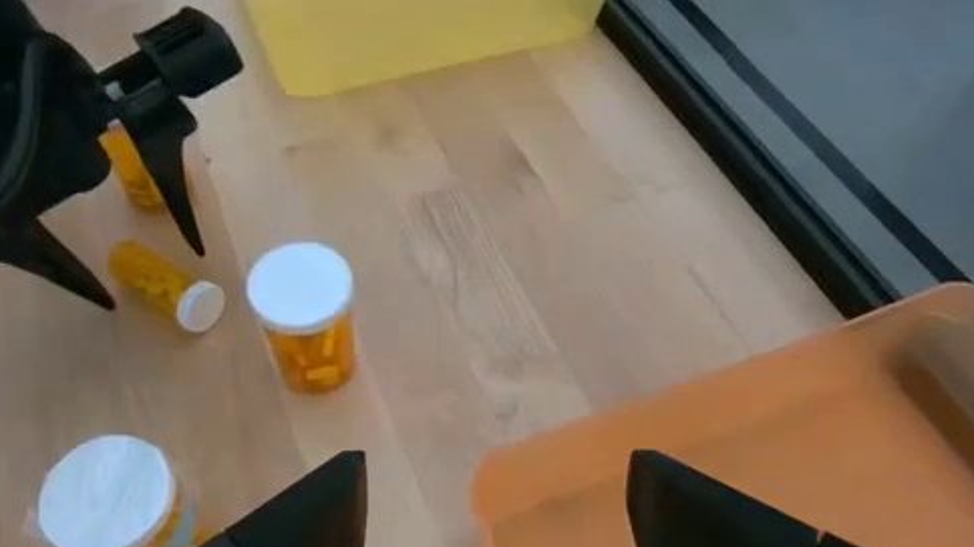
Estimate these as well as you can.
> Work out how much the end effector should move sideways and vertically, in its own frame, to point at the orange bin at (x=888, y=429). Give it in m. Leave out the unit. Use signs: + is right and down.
0.213, 0.086
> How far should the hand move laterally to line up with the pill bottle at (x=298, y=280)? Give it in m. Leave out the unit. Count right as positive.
-0.067
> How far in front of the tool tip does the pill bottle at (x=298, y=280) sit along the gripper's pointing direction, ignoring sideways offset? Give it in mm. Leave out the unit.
174
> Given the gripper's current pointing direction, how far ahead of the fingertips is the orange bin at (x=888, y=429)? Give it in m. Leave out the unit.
0.191
